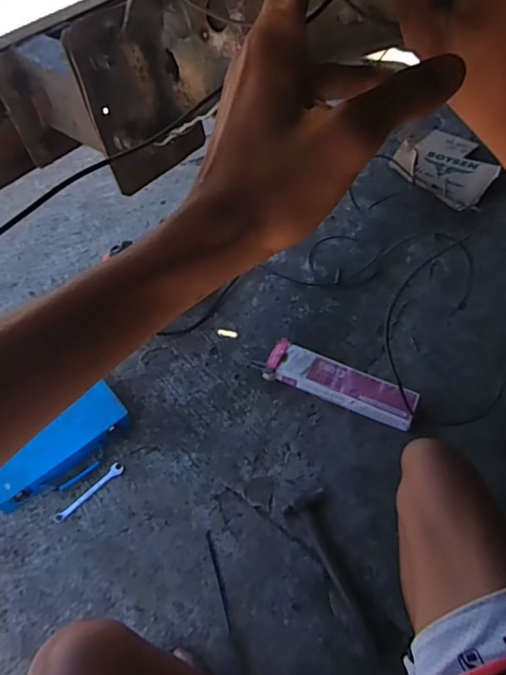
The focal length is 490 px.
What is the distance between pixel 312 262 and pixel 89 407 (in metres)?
0.67

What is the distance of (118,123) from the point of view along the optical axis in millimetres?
480

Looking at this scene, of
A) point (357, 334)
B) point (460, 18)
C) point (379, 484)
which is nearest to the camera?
point (460, 18)

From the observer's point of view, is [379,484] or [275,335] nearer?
[379,484]

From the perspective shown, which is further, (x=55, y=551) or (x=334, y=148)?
(x=55, y=551)

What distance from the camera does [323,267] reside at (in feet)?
4.22

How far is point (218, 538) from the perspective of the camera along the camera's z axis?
891 mm

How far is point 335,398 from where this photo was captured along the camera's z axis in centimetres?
102.7

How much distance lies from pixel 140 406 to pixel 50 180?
1.04 meters

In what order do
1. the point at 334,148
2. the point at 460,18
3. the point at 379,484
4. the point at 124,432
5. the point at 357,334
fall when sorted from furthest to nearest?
the point at 357,334
the point at 124,432
the point at 379,484
the point at 460,18
the point at 334,148

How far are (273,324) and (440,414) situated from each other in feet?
1.37

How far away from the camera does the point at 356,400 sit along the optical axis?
1012 mm

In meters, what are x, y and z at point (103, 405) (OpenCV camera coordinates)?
(-0.308, 0.139, 1.018)

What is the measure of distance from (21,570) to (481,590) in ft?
2.47

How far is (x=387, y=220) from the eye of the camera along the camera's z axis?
4.300 feet

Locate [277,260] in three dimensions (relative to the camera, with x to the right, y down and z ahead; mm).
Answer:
(64, -202, 1287)

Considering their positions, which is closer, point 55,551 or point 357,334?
point 55,551

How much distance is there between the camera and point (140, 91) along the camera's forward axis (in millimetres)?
481

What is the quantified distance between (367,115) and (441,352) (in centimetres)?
99.6

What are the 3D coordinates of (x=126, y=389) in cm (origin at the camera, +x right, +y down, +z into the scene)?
(-27.9, 11.4, 109.0)

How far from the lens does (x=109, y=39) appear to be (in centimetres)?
43.5

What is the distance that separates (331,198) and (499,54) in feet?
0.31

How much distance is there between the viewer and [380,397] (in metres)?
1.00
